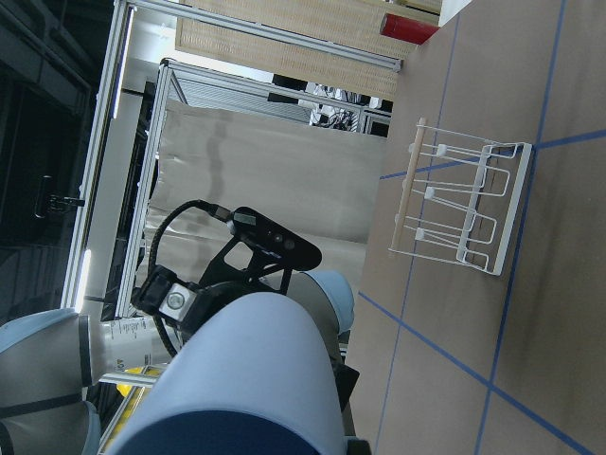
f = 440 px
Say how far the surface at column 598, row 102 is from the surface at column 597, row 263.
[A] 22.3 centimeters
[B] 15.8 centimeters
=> A
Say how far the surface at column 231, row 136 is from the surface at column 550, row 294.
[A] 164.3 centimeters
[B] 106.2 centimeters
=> A
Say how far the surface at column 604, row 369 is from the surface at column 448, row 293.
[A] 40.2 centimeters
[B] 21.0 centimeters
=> A
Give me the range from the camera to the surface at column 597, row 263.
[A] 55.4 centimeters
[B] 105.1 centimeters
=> A
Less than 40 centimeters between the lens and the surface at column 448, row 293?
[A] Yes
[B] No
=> B
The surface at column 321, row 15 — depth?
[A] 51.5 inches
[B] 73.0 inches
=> B
